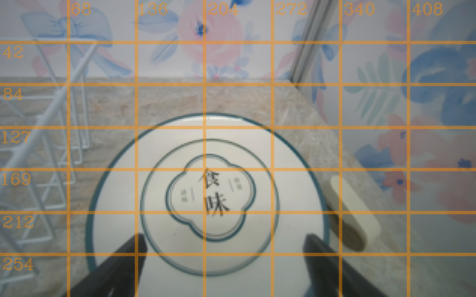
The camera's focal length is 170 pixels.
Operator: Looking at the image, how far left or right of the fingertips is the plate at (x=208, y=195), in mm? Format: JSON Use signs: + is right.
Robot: {"right_mm": -15}
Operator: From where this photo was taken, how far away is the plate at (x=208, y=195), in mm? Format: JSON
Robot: {"estimate_mm": 163}
